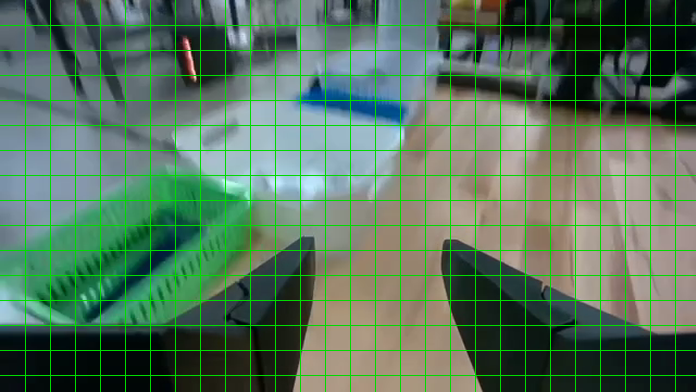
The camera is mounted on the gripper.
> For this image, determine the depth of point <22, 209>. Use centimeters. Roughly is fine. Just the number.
175
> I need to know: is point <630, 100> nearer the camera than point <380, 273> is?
no
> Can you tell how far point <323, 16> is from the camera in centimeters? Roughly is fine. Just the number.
360
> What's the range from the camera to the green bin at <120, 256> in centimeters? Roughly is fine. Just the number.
30
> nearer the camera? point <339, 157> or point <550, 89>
point <339, 157>
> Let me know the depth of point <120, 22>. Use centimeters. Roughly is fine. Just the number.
300
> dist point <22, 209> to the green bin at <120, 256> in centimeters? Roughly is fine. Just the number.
205
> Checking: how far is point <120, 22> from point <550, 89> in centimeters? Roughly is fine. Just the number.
358
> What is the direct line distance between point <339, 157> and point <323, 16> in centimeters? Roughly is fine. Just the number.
369
